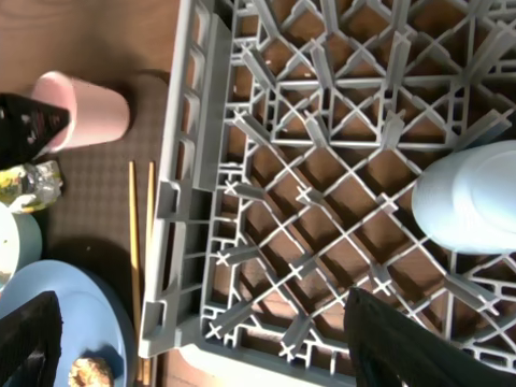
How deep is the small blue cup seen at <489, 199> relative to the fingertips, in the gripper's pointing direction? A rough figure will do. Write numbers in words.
Ninety-three millimetres

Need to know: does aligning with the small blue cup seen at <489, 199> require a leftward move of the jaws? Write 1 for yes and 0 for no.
0

